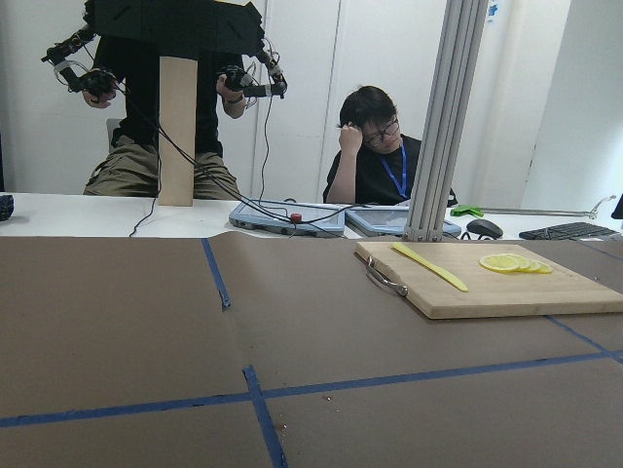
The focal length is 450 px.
Q1. I'm trying to tell which is farther from the camera, pixel (342,194) or pixel (289,312). Answer in JSON.
A1. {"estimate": "pixel (342,194)"}

Q2. Give me the direct distance from pixel (262,219) to pixel (342,194). (in inches) Answer in JSON.
A2. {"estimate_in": 24.2}

Q3. How far off is pixel (26,255) from whoever took this picture in inches? Answer in JSON.
A3. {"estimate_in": 22.9}

Q4. Need the farther of pixel (52,211) and pixel (517,355) from the camera. Answer in JSON.
A4. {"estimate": "pixel (52,211)"}

Q5. distance camera pixel (262,219)
(in inches) Answer in JSON.
A5. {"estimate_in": 45.0}

Q6. I'd like the distance from the camera to pixel (35,247). (in inches) Answer in JSON.
A6. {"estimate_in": 24.1}

Q7. Q: distance between pixel (517,355) and pixel (26,255) in inches? Answer in JSON.
A7. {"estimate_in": 23.7}

